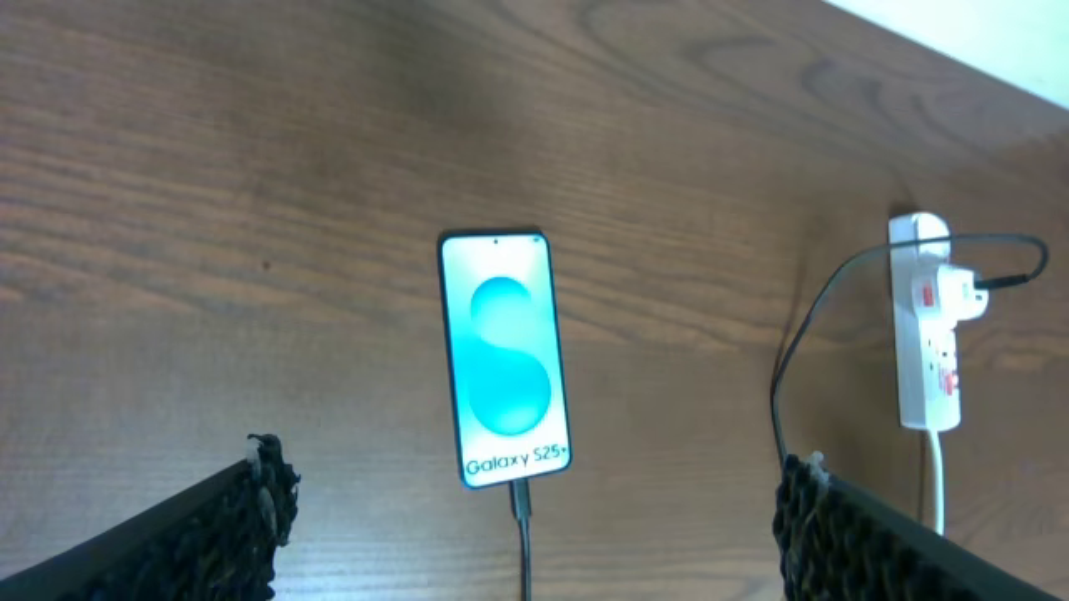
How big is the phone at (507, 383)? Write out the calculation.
Physical span ≈ 15.7 cm
Edges: (491, 231), (517, 477)
Apparent span = √((517 - 491)² + (477 - 231)²) = 247 px
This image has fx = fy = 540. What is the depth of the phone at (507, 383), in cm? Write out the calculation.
Depth = focal length · physical span / apparent span = 540 · 15.7 / 247 = 34.3 cm
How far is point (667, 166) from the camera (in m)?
0.426
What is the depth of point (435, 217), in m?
0.346
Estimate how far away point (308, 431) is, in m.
0.304
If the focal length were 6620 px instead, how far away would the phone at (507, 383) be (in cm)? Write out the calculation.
Depth = focal length · physical span / apparent span = 6620 · 15.7 / 247 = 420.8 cm
